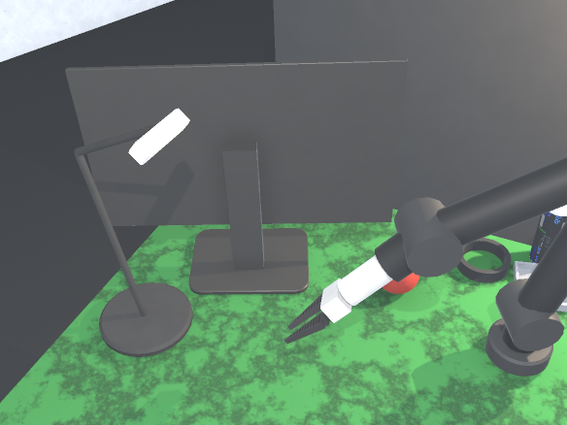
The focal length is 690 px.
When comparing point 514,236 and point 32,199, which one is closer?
point 514,236

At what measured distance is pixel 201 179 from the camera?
1168 millimetres

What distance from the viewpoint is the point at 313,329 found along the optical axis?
98.7cm

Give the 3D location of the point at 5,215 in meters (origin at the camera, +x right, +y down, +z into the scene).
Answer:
(-1.071, 0.013, 2.608)

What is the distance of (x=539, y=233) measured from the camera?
4.055 feet

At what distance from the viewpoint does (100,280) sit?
7.652 feet

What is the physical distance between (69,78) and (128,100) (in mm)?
94

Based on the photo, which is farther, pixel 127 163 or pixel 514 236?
pixel 514 236

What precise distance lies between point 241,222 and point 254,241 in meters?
0.05

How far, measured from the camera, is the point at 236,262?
4.137ft

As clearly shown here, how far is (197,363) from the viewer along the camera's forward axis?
112.6 centimetres

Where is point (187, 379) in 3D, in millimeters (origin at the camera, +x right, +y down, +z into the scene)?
(-155, 270, 1101)

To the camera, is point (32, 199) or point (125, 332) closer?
point (125, 332)

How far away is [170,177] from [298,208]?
0.23 meters

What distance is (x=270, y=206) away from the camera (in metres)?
1.21

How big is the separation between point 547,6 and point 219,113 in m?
0.73

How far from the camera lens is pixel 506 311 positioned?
1062 mm

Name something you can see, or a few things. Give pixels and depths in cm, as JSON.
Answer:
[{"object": "monitor", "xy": [248, 157], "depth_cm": 110.5}]
